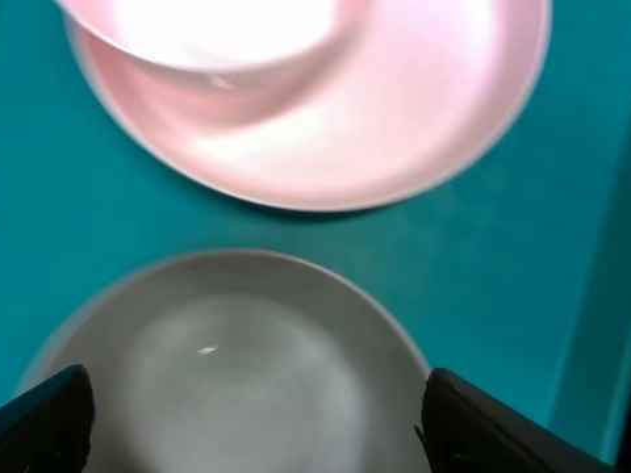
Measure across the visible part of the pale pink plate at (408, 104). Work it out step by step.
Physical size ≈ 15.4 cm
Edge pixels: (120, 123), (530, 92)
Apparent size = √((530 - 120)² + (123 - 92)²) = 411 px
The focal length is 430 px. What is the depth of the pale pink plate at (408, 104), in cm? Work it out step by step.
Distance from the camera = focal length × physical size / apparent size = 430 × 15.4 / 411 = 16.1 cm
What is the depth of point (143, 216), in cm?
16.7
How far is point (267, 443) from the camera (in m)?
0.153
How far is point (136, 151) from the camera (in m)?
0.170
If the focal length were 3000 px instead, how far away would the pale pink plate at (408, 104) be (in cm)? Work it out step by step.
Distance from the camera = focal length × physical size / apparent size = 3000 × 15.4 / 411 = 112.4 cm
